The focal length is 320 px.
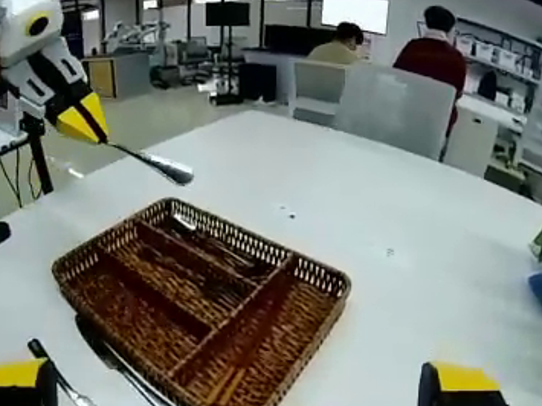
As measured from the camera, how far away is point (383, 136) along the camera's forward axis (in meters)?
1.152

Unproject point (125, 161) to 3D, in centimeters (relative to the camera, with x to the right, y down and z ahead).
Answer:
(-38.9, -11.9, 80.7)

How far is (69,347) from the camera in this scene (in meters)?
0.325

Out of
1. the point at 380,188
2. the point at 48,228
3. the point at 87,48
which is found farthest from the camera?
the point at 87,48

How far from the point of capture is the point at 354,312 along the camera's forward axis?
1.452ft

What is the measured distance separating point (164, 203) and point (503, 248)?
74.4 centimetres

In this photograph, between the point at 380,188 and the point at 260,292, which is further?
the point at 380,188

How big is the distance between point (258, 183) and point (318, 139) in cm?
39.4

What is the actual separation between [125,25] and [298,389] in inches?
282.36

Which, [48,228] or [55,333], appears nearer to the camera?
[55,333]

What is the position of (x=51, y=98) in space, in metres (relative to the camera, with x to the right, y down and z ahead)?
(-0.209, -0.107, 0.248)

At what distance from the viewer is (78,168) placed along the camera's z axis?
8.320 ft

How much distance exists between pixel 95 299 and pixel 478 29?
5503 mm

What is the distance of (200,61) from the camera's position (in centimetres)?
551.6

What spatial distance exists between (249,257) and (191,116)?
144.61 inches

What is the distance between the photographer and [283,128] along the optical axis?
44.02 inches

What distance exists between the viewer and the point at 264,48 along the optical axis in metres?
4.906

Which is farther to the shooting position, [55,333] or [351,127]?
[351,127]

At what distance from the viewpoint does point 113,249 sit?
477 mm

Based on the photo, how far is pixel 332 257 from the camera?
546 millimetres

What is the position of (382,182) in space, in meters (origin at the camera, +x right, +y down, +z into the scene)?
(0.295, -0.057, 0.816)

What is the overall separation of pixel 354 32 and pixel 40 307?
257.8cm

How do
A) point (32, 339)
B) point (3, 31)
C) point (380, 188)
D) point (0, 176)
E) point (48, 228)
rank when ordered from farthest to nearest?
point (0, 176) > point (380, 188) > point (48, 228) > point (32, 339) > point (3, 31)
